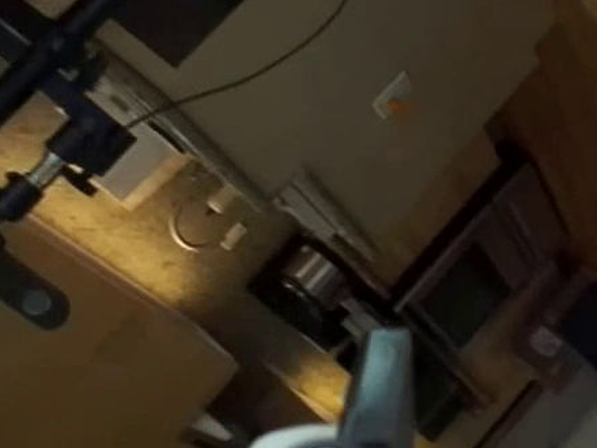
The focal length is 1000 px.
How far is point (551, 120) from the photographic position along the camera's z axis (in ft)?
11.055

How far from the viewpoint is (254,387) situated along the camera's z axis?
4517 millimetres

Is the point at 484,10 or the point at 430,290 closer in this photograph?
the point at 484,10

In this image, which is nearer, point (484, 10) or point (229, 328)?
point (484, 10)

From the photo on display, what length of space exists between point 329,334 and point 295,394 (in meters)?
0.336

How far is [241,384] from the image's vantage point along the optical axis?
14.631 feet

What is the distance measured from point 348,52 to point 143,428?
7.154ft

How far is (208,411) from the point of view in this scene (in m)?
4.366

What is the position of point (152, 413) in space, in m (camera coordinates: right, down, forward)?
(-0.544, 0.733, 4.012)

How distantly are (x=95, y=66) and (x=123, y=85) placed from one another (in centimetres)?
120.8

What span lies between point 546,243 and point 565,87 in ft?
4.733

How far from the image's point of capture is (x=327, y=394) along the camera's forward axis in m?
4.830

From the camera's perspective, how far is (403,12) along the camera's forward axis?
2366mm

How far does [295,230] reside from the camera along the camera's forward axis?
4.163 m

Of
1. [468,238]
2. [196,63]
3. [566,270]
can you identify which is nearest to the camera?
[196,63]

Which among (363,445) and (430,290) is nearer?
(363,445)

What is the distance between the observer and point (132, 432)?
400.4 cm

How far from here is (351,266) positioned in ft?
12.389

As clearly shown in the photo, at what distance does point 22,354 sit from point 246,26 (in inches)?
69.99

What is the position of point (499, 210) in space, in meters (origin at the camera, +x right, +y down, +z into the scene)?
(0.822, -0.059, 4.039)

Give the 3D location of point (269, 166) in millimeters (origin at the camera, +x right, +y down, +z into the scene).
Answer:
(-58, -129, 2346)

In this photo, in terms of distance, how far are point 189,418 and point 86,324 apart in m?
0.763

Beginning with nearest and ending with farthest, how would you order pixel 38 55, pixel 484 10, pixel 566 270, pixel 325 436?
pixel 325 436 < pixel 38 55 < pixel 484 10 < pixel 566 270
